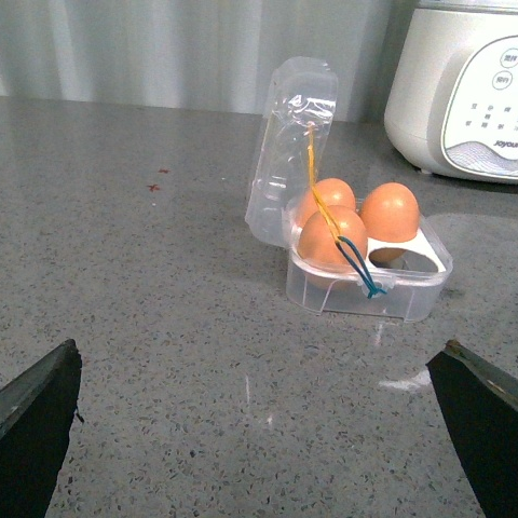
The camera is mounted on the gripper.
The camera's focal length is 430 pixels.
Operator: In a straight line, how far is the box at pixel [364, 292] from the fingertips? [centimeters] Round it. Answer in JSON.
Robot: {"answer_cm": 17}
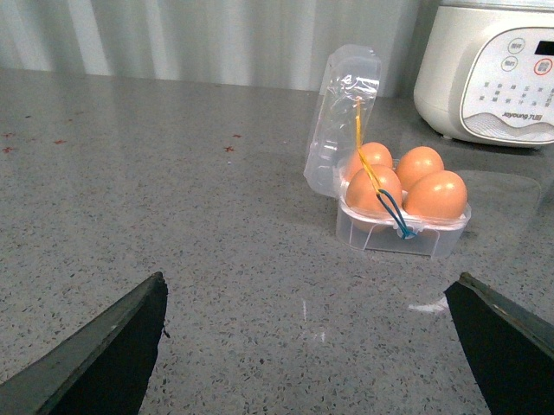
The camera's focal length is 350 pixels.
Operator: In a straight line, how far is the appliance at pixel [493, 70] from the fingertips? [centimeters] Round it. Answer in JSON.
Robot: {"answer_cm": 44}
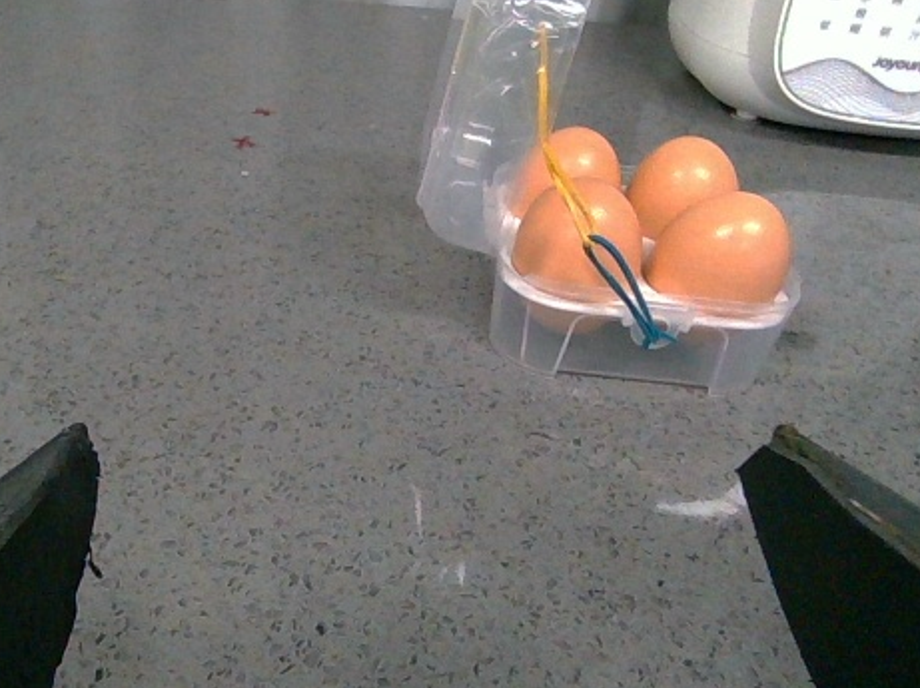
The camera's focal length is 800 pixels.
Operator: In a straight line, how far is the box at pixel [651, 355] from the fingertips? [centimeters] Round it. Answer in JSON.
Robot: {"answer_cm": 19}
